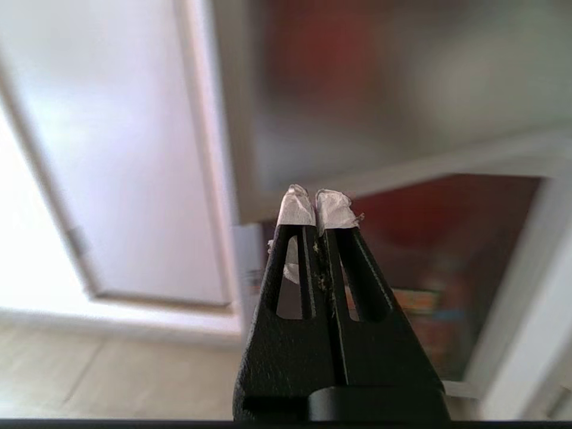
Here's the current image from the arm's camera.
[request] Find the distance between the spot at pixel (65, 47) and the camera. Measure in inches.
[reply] Roughly 35.7 in from the viewpoint.
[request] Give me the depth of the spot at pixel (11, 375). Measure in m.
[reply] The spot at pixel (11, 375) sits about 1.402 m away.
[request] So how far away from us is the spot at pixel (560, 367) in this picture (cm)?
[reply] The spot at pixel (560, 367) sits about 77.1 cm away.
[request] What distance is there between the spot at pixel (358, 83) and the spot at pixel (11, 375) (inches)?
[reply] 65.1 in or so.
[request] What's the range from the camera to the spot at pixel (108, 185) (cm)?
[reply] Close to 113.3 cm.
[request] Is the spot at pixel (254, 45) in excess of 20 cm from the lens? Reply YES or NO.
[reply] YES
